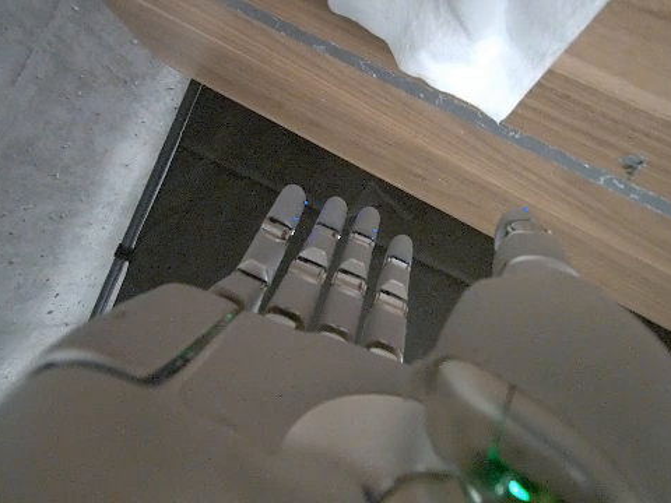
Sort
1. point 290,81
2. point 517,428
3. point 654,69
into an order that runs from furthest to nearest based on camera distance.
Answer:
point 290,81
point 654,69
point 517,428

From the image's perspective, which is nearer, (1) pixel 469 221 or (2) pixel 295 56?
(2) pixel 295 56

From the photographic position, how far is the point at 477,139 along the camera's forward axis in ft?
0.920

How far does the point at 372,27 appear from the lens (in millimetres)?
221

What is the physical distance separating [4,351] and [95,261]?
19.1 centimetres

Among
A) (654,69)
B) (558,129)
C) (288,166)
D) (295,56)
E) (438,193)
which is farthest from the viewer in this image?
(288,166)

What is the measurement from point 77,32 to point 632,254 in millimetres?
748

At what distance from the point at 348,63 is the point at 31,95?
45.4 cm

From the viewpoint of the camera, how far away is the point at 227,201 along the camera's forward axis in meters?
0.594

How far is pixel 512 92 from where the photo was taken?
0.654ft

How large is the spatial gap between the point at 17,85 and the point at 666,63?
2.127 ft

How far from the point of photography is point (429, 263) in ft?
1.677

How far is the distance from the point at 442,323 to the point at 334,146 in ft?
1.049

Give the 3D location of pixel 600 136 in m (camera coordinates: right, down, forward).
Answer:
(0.180, -0.072, 0.202)

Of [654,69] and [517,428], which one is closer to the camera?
[517,428]

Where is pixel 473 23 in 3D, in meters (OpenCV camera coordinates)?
(0.075, -0.115, 0.168)

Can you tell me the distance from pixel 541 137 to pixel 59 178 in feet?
2.196

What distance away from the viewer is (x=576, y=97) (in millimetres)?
187

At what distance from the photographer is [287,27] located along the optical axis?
0.288 metres

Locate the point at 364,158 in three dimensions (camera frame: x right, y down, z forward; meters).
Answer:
(0.046, -0.134, 0.488)

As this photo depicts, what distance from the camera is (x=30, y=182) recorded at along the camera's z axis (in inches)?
19.56

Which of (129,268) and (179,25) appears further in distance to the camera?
(129,268)

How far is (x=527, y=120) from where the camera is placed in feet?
0.746
